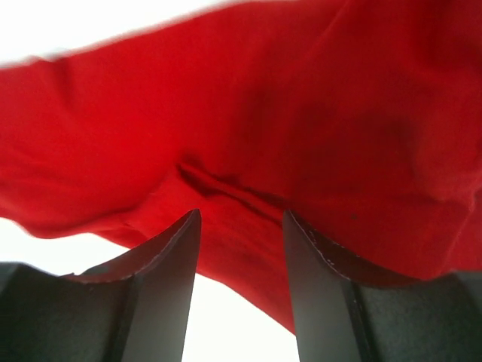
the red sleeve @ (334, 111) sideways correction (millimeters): right 43
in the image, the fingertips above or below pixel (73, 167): below
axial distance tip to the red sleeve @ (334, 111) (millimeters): 27
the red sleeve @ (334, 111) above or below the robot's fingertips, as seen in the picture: above
